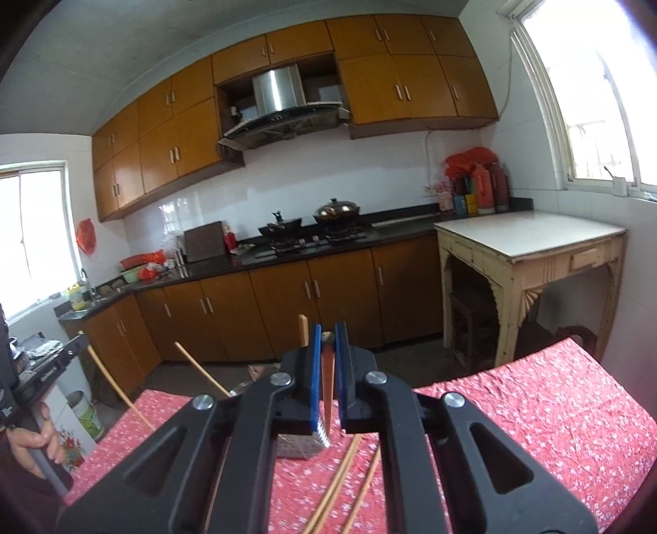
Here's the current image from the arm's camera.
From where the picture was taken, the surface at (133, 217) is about 204.9 centimeters away.
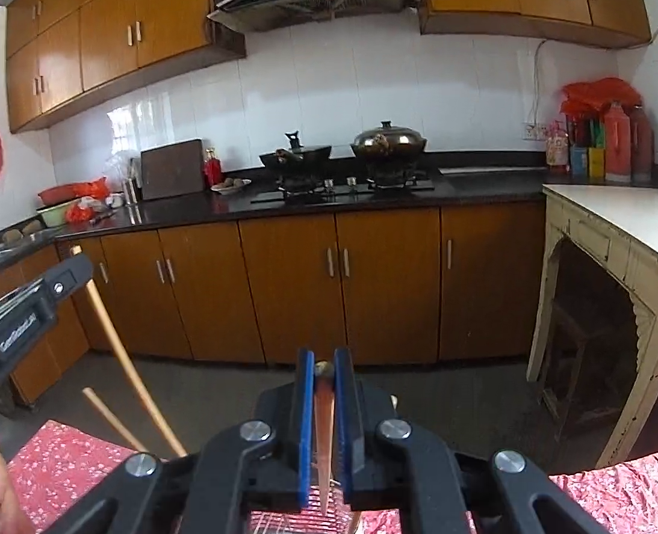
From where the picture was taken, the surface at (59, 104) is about 148.4 centimeters away.
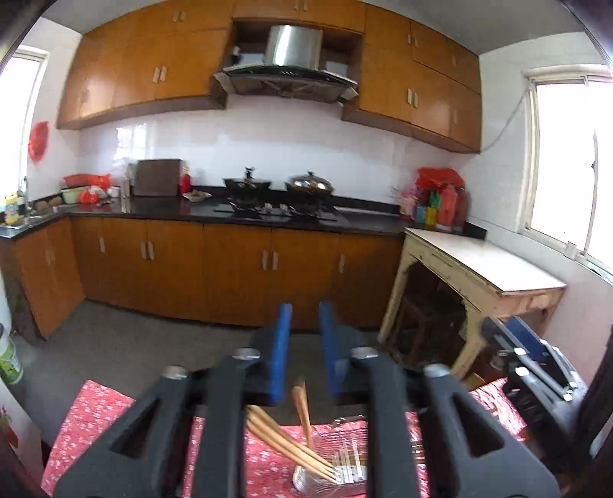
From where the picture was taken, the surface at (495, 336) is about 14.4 centimeters away.
